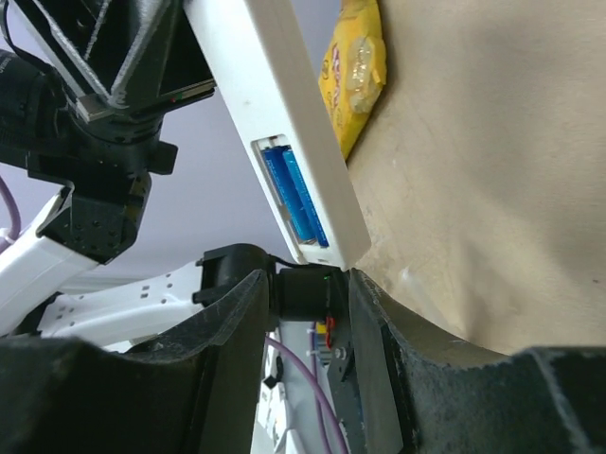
How far from the camera would you say point (510, 179) is? ~0.187 m
Please give distance of point (132, 26) from point (368, 101). ~0.236 m
How far are point (373, 316) and point (510, 179) from each other? ~0.132 m
Please report the distance between the lens and point (427, 157). ~0.268 m
Tell me how far into the scene point (578, 218) sits, measured from the camera. ~0.150 m
Quick check: how far is point (427, 157) from point (578, 218)? ~0.130 m
